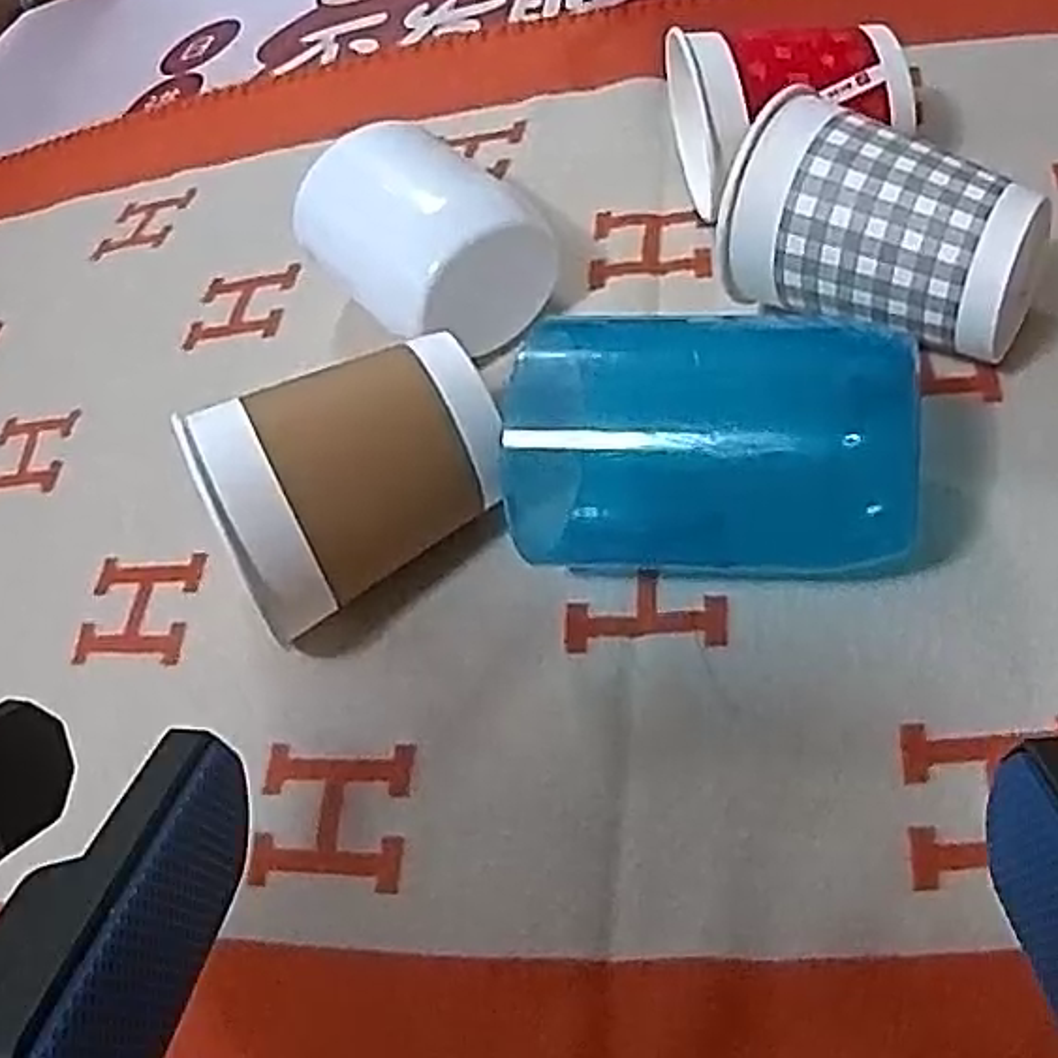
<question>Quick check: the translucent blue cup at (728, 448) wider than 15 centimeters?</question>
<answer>No.</answer>
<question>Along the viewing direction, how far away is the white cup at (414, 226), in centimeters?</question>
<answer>Maybe 38.2 centimeters.</answer>
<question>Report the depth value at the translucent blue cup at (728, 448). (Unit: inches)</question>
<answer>Its depth is about 11.3 inches.</answer>
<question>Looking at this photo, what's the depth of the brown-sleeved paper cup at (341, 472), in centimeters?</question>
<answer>About 31.1 centimeters from the camera.</answer>
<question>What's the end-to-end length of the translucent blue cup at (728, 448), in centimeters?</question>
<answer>Looks like 10.5 centimeters.</answer>
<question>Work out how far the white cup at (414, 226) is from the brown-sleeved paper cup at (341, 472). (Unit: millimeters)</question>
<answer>My estimate is 110 millimeters.</answer>
